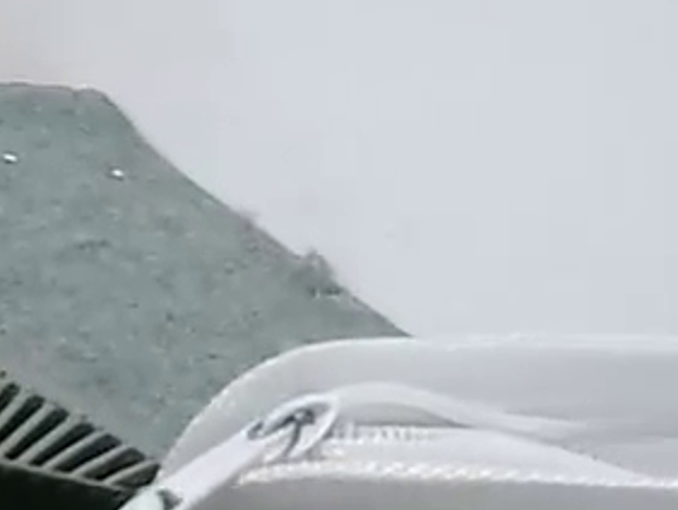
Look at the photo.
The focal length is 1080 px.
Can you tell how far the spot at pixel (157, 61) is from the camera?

The depth is 714mm.

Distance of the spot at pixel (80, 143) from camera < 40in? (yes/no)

yes

